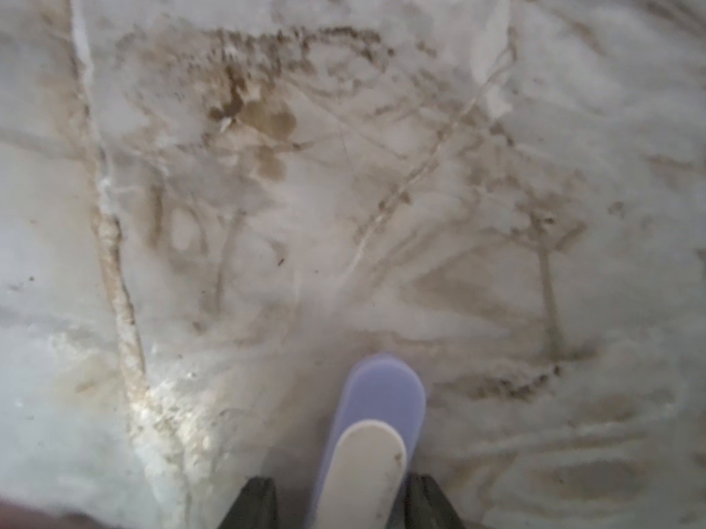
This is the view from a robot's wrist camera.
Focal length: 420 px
Operator: Distance from the end of the fingers to the white-and-lavender flash drive at pixel (361, 502), please. (Unit: cm)
Robot: 0.9
